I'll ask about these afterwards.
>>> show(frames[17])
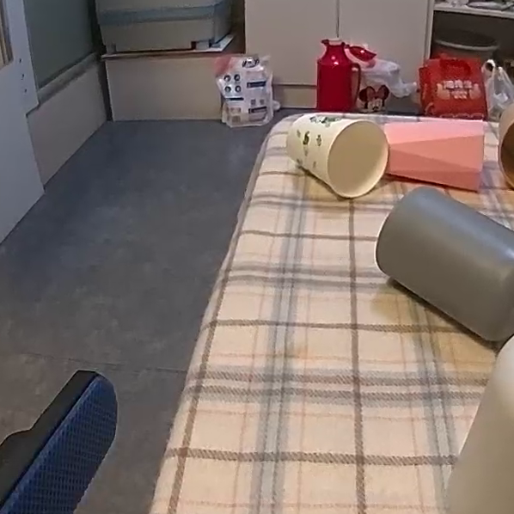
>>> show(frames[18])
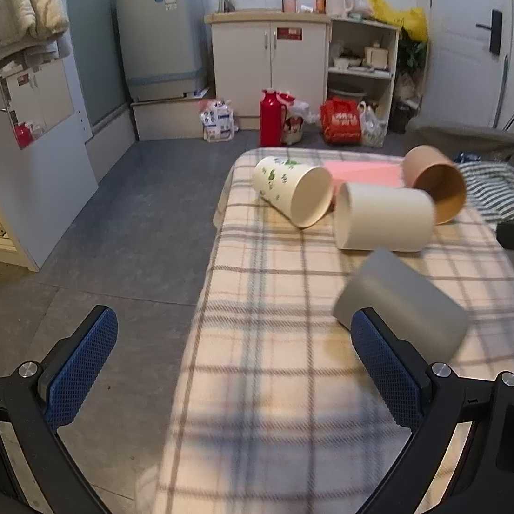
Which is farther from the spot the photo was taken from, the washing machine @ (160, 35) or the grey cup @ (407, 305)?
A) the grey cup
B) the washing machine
B) the washing machine

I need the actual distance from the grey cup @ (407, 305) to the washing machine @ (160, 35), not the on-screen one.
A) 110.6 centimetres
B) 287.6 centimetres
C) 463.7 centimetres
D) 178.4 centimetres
D) 178.4 centimetres

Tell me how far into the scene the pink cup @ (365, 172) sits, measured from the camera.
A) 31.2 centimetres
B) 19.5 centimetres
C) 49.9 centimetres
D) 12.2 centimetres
A) 31.2 centimetres

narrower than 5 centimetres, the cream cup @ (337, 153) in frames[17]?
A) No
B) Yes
A) No

